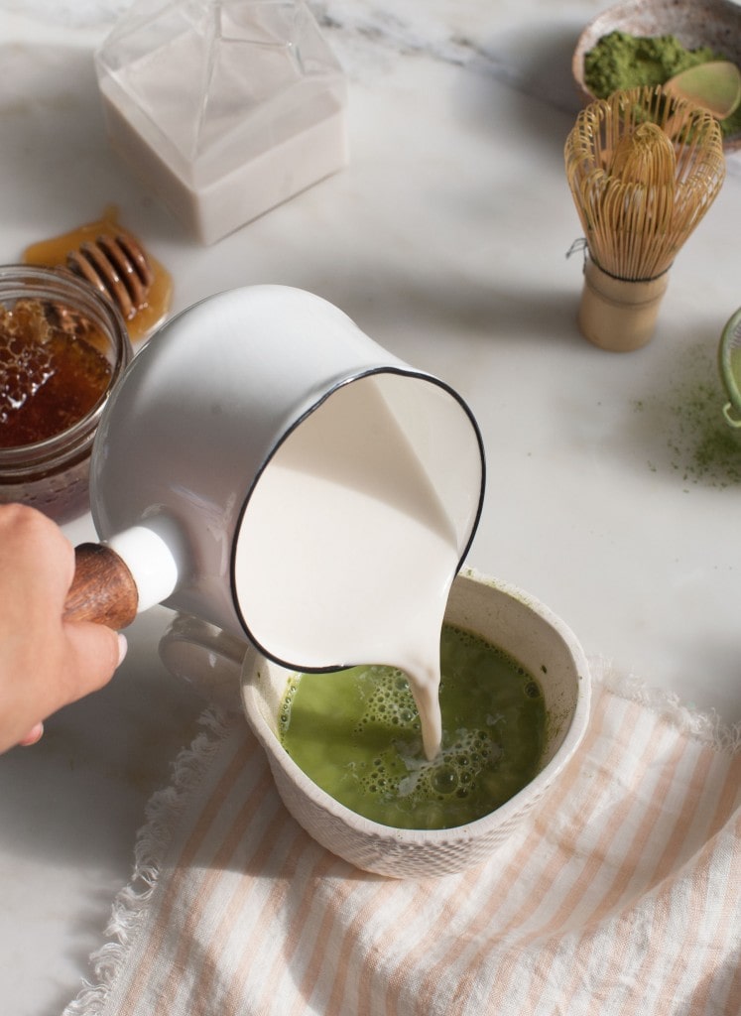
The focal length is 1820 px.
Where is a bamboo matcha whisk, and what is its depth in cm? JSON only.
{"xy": [637, 202], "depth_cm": 62.3}
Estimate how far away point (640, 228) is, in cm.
63.0
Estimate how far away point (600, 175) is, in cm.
62.6
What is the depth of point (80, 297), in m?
0.665
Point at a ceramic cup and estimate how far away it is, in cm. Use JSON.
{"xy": [359, 831], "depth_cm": 52.4}
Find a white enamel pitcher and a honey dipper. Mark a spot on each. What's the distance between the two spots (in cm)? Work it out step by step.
White enamel pitcher: pixel (256, 462), depth ≈ 45.9 cm
Honey dipper: pixel (112, 269), depth ≈ 70.9 cm
Gap in the image plane ≈ 10.8 cm
Depth gap = 70.9 - 45.9 = 25.0 cm
Distance = sqrt(gap in the image plane^2 + depth gap^2) = sqrt(10.8^2 + 25.0^2) = 27.2 cm
